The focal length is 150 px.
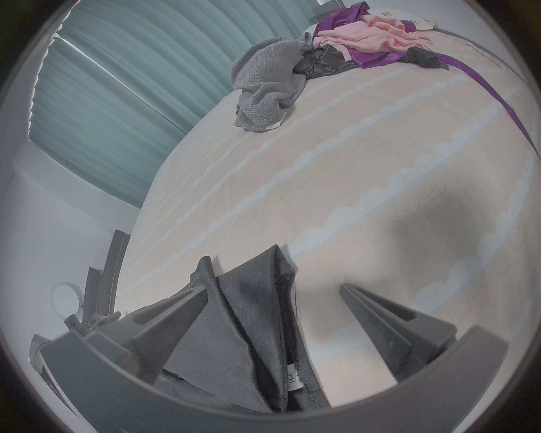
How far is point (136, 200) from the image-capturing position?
1.86 metres

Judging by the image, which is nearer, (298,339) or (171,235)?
(298,339)

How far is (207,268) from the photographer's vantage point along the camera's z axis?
0.14m

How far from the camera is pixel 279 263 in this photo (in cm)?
10.7

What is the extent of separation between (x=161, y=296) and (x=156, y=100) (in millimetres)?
1633

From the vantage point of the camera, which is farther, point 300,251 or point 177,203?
point 177,203

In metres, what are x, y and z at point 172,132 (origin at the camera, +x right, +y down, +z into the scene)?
(-1.018, -0.875, 1.212)

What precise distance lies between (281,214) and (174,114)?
5.399ft

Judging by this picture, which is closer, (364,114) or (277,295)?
(277,295)

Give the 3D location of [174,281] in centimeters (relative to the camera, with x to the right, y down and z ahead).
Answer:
(-15.4, 10.5, 19.8)

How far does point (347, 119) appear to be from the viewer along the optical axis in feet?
0.45

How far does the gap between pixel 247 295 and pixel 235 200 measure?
11.6cm

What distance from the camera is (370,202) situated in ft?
0.31

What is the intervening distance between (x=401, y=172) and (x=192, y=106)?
1.61 metres

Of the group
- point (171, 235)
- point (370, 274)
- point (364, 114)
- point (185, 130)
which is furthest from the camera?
point (185, 130)

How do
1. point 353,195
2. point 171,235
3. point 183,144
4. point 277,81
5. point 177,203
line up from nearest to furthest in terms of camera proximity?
point 353,195, point 277,81, point 171,235, point 177,203, point 183,144

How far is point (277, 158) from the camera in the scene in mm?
175

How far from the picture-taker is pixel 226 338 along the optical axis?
0.350 feet

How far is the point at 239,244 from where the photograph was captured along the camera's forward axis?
0.494 ft

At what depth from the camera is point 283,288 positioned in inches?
3.90

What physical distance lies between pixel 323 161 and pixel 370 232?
81 mm

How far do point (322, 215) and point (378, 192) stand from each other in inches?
1.88

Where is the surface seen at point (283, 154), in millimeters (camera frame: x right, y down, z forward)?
(16, -76, 172)
